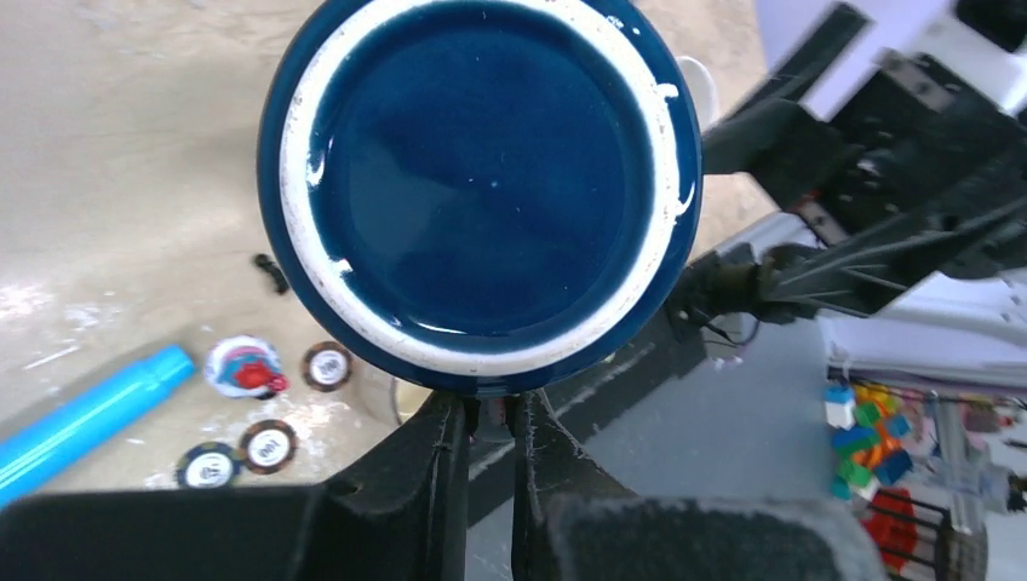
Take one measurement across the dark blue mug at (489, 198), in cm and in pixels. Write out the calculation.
Physical span: about 7.9 cm
Opposite edges: (260, 198), (699, 198)
Span in pixels = 699 - 260 = 439 px
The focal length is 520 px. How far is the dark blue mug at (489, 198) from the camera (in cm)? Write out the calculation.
Depth = focal length * physical span / span in pixels = 520 * 7.9 / 439 = 9.4 cm
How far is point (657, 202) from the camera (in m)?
0.093
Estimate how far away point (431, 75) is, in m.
0.091
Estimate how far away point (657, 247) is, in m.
0.093
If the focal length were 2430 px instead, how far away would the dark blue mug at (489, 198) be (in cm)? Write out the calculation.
Depth = focal length * physical span / span in pixels = 2430 * 7.9 / 439 = 43.7 cm
